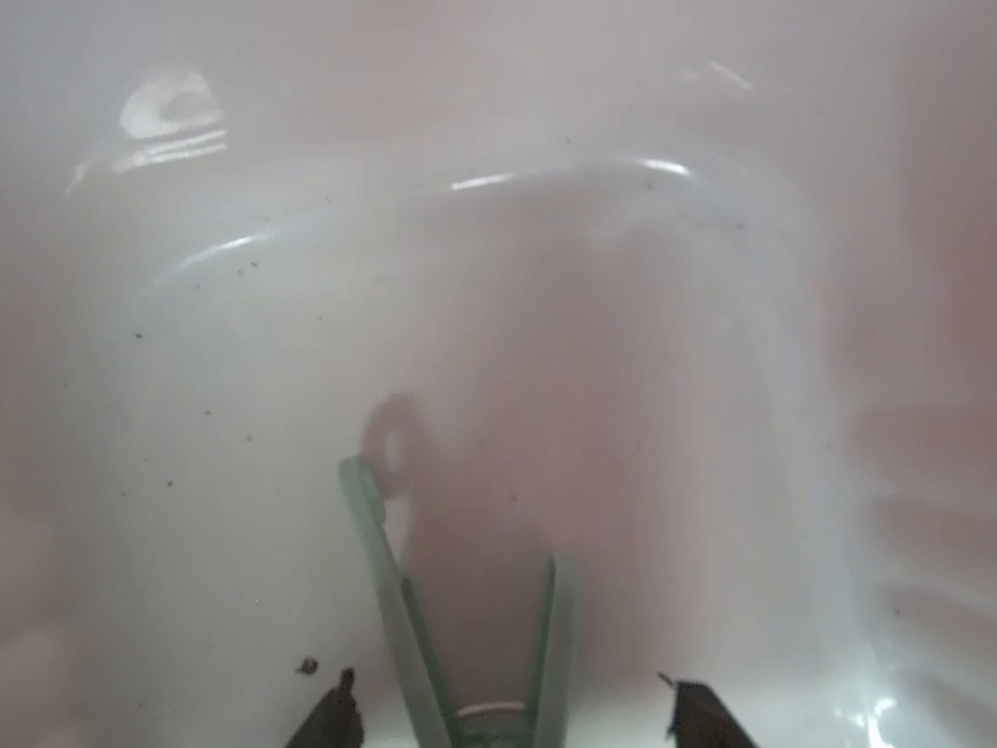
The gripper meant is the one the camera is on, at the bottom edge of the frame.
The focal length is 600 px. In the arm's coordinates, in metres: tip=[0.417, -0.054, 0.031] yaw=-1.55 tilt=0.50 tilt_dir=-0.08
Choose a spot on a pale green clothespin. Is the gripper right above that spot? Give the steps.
Pale green clothespin: pixel (406, 601)
Going straight down, the gripper lands at: (509, 686)
Error right in the picture ≈ -0.018 m
Error up in the picture ≈ 0.015 m
Picture right, in the arm's axes = (cos(yaw), sin(yaw)) = (cos(-1.55), sin(-1.55)) = (0.021, -1.000)
Picture up, in the arm's axes = (-sin(yaw), cos(yaw)) = (1.000, 0.021)
Move = error right × picture right + error up × picture up = -0.018 × (0.021, -1.000) + 0.015 × (1.000, 0.021) = (0.015, 0.018) m
New position = tip + move = (0.417, -0.054) + (0.015, 0.018) = (0.432, -0.036) m
Length of the move = √(0.015² + 0.018²) = 0.023 m
Lined up (within 0.02 m)? 0.023 ≥ 0.02, so no
